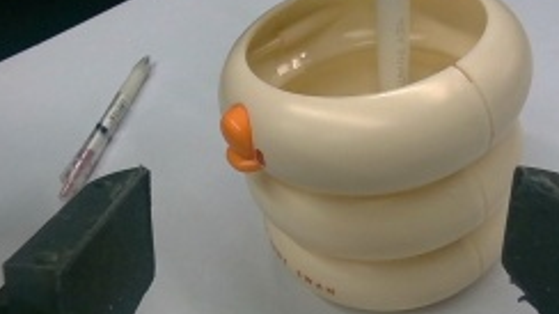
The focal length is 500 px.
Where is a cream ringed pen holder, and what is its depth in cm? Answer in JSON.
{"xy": [376, 168], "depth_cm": 13.4}
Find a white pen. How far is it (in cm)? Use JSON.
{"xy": [76, 173], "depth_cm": 29.6}
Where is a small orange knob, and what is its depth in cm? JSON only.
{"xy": [246, 157], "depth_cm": 15.2}
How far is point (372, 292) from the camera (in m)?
0.175
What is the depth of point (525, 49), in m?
0.148
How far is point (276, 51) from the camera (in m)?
0.195
